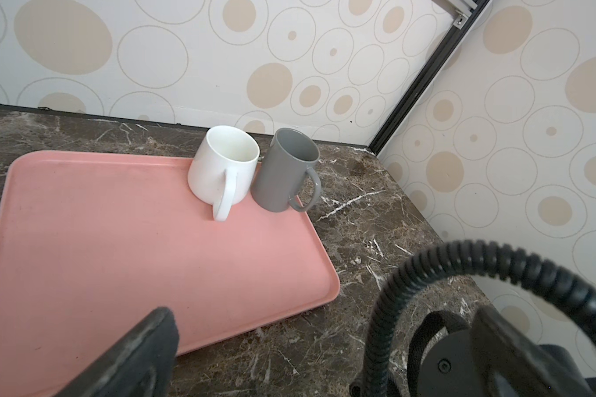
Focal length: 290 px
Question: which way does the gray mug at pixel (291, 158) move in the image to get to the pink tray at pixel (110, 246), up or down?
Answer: down

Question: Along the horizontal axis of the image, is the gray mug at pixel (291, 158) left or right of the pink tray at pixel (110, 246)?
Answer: right

